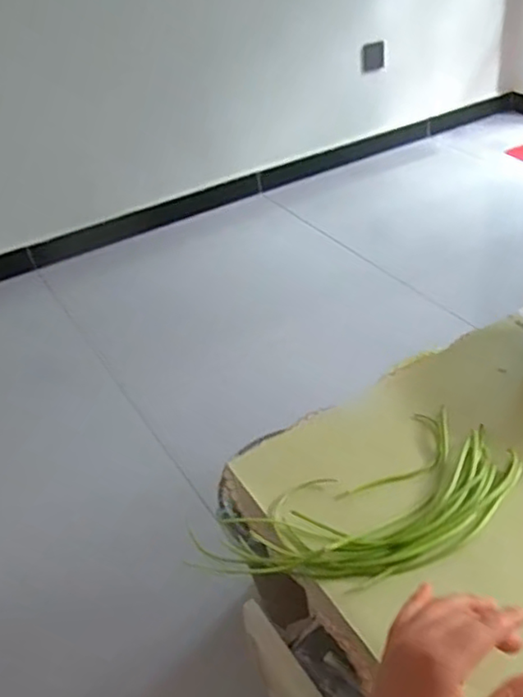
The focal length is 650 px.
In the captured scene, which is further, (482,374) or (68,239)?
(68,239)

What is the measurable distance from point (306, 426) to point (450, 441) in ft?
0.485

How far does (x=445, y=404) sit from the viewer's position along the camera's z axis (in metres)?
0.664

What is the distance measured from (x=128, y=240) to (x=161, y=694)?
128.9 centimetres

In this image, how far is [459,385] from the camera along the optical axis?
2.263ft

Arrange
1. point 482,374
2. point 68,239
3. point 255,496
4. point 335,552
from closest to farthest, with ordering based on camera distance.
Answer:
point 335,552, point 255,496, point 482,374, point 68,239

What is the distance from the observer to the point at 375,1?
239.7 centimetres

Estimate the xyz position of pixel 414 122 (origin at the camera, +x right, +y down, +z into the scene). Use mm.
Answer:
(615, -893, 2557)

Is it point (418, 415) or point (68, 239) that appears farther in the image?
point (68, 239)

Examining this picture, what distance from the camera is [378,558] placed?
0.529 metres

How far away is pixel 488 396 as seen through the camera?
0.677 metres

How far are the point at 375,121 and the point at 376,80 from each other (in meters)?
0.145

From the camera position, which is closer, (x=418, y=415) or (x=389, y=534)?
(x=389, y=534)

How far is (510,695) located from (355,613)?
159 mm

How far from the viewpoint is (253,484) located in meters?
0.643

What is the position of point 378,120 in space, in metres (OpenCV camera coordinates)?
(0.462, -0.882, 2.517)

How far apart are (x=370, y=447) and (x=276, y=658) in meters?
0.270

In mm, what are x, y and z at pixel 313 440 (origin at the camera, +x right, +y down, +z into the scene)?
(56, 95, 663)

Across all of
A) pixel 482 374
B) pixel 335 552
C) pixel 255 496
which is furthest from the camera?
pixel 482 374

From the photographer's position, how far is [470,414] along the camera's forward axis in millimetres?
648

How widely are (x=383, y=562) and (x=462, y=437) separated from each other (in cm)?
16.4

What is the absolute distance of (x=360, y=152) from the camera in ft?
7.990

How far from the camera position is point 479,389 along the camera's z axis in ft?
2.243
